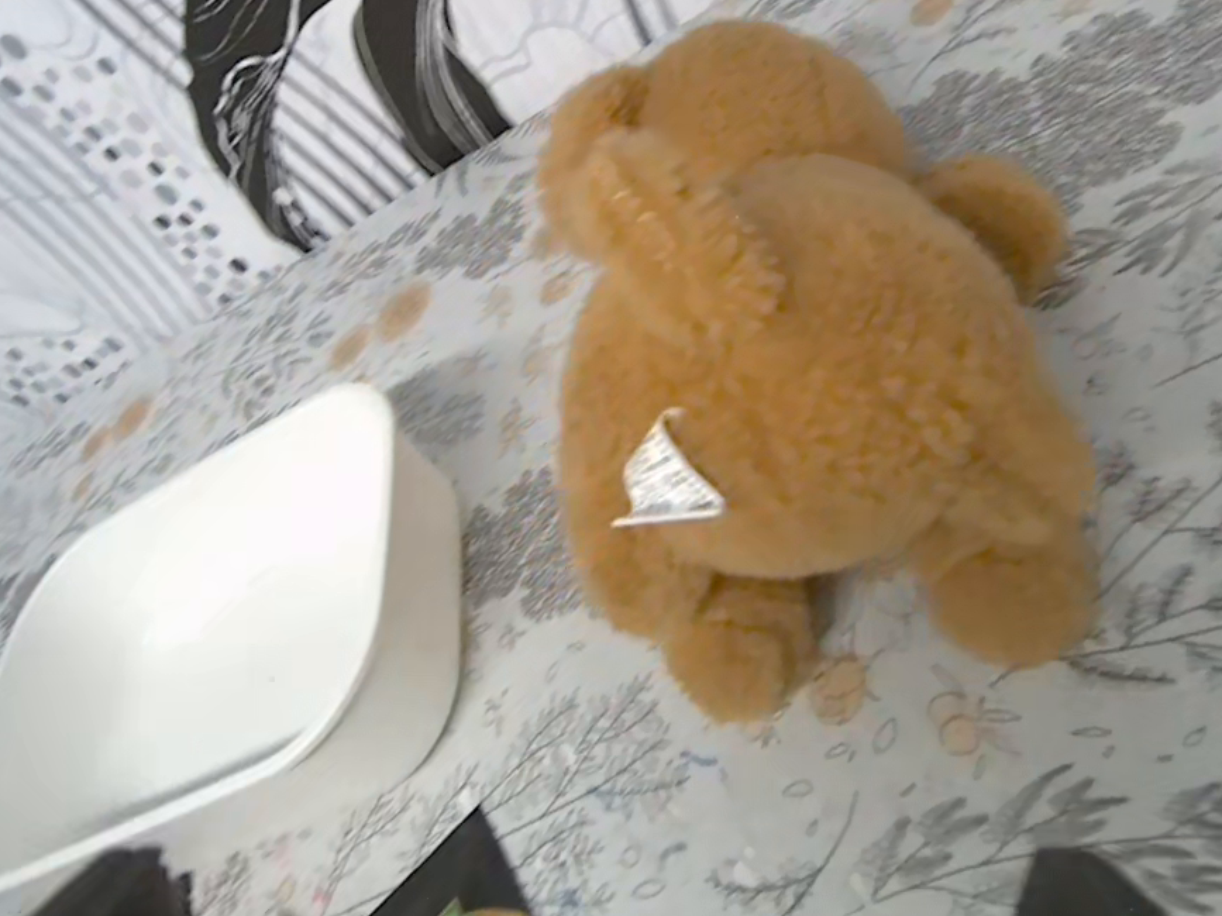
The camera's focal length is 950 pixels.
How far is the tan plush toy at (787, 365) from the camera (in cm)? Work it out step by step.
Physical span ~ 11.3 cm
Edges: (563, 391), (1032, 337)
Span in pixels = sqrt((1032 - 563)**2 + (391 - 337)**2) = 472 px
Distance from the camera = focal length * physical span / span in pixels = 950 * 11.3 / 472 = 22.7 cm
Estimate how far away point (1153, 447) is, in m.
0.29
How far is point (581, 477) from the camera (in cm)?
25.3
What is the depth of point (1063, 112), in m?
0.38
